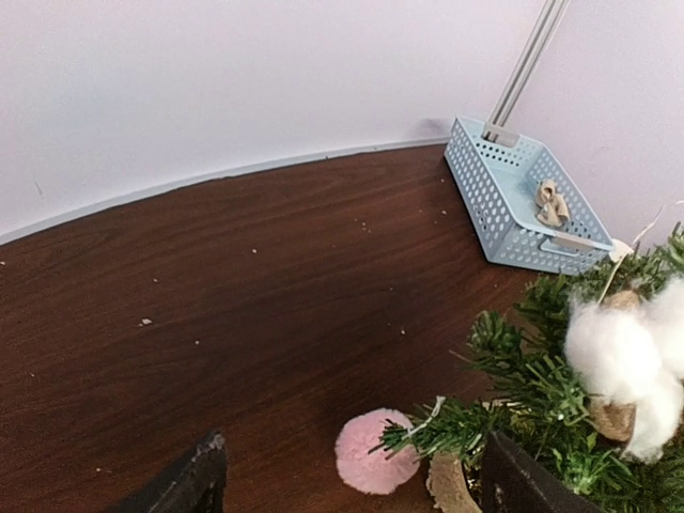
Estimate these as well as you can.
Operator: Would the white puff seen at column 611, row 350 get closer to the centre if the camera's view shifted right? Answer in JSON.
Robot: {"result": "yes"}
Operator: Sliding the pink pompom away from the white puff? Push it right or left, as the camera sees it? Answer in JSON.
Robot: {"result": "left"}
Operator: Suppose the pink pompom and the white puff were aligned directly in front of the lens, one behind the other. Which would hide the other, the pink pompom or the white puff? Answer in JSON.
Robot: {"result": "the white puff"}
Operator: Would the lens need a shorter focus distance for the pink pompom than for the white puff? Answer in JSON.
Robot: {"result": "no"}
